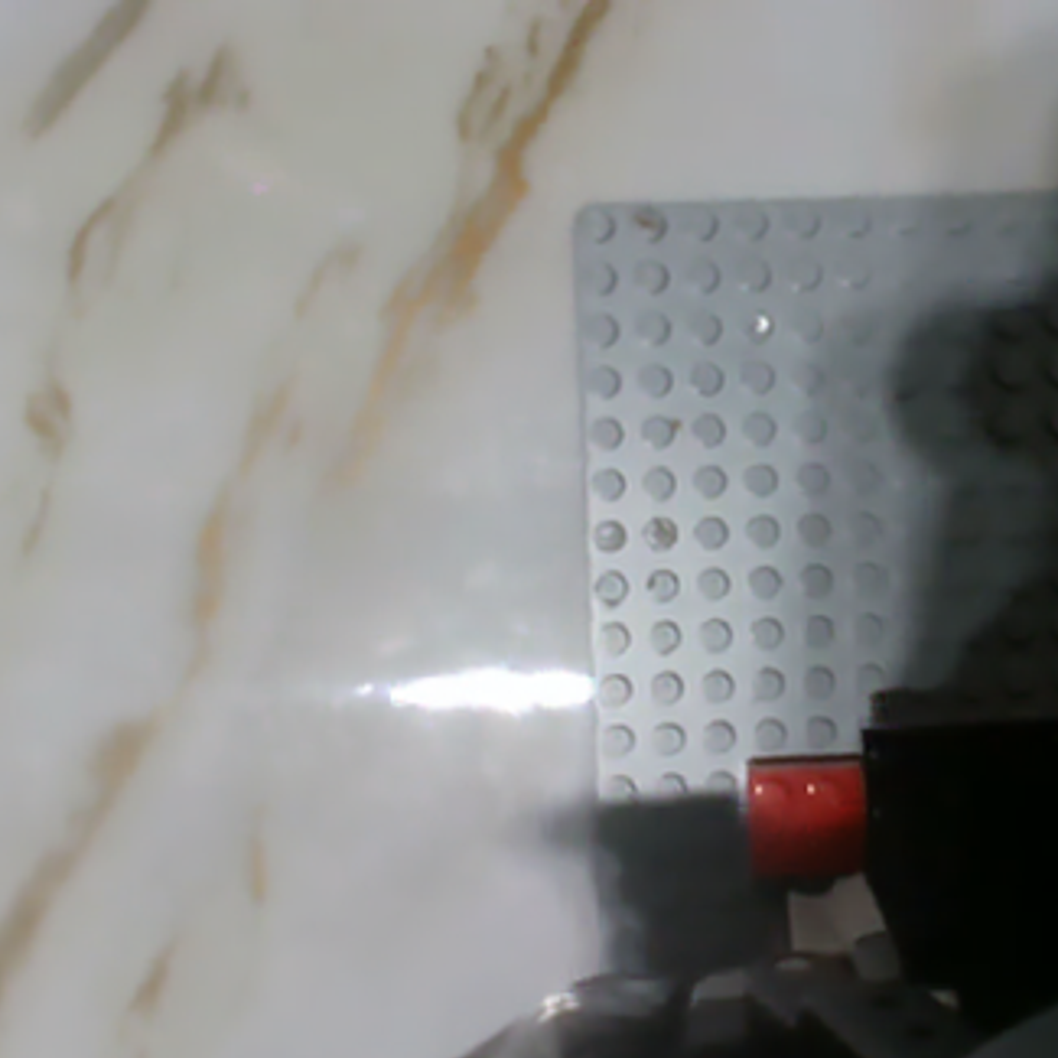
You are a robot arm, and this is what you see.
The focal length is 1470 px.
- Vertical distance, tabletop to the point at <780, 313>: 0.0 cm
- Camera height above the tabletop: 23.1 cm
